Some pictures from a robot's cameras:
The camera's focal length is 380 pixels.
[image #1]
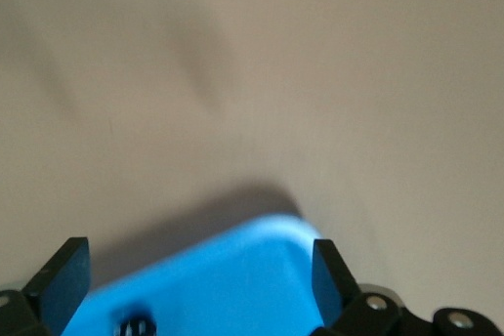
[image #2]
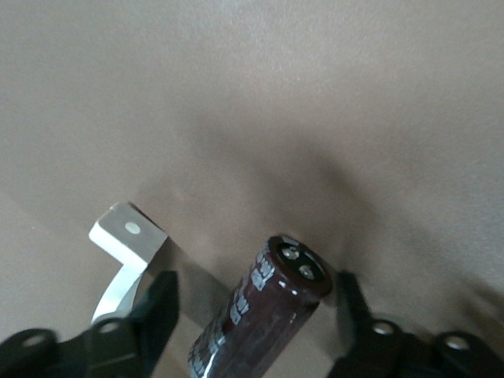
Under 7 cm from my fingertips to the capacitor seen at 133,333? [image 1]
no
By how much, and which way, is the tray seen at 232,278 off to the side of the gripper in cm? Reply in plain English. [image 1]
Lining my fingers up with the tray seen at 232,278 takes a sideways move of 1.6 cm to the right.
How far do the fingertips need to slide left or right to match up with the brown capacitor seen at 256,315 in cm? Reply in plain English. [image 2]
The left/right gap between the gripper fingers and the brown capacitor seen at 256,315 measures 0.2 cm to the right.
